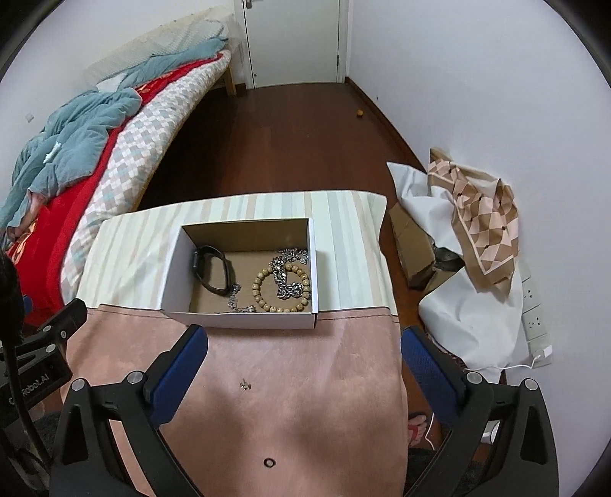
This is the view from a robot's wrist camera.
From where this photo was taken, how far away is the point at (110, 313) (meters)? ~0.286 m
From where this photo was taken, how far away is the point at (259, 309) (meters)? ~0.301 m
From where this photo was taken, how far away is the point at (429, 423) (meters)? ~0.530 m
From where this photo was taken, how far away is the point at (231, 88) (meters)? ~1.634 m
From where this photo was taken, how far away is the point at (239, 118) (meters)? ~1.422 m
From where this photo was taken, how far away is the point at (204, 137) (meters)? ~1.314 m
